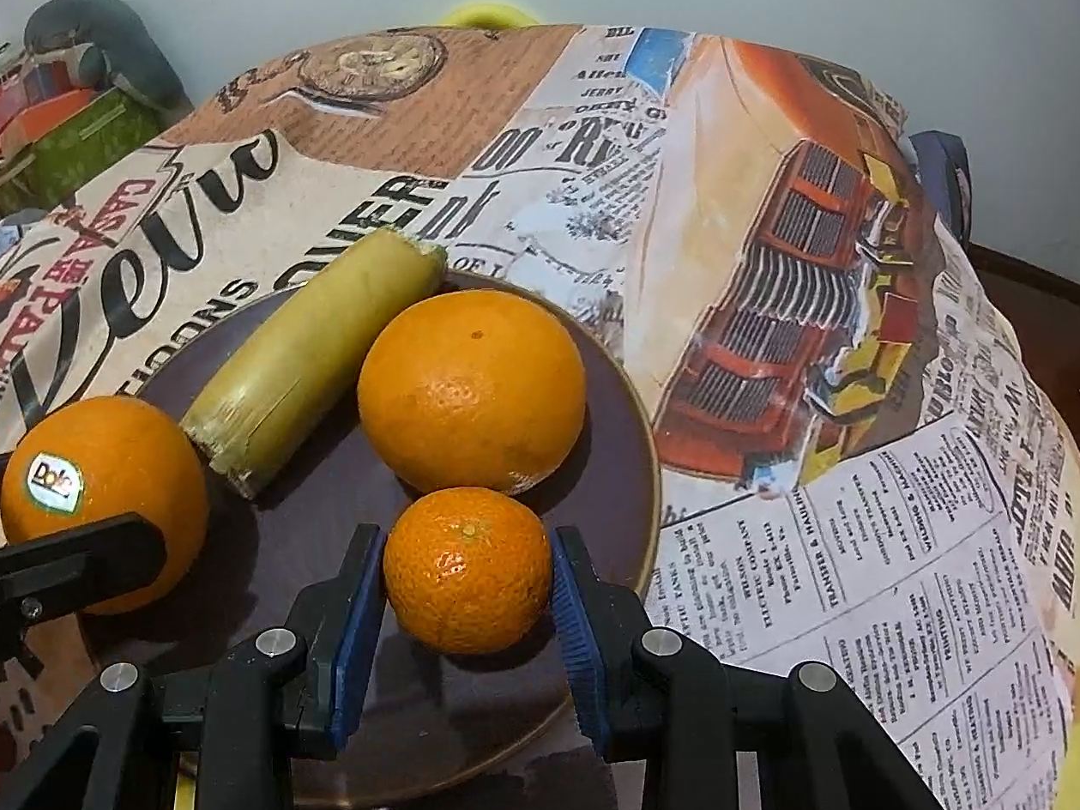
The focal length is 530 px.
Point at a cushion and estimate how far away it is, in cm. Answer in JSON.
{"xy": [129, 34], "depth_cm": 93.1}
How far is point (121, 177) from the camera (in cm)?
35.1
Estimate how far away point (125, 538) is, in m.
0.102
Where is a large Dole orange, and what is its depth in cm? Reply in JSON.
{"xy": [105, 489], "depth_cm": 11.1}
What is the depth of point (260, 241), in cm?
28.4
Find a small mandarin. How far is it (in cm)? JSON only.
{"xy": [469, 571], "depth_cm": 10.4}
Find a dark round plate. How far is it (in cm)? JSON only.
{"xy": [615, 412], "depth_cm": 15.6}
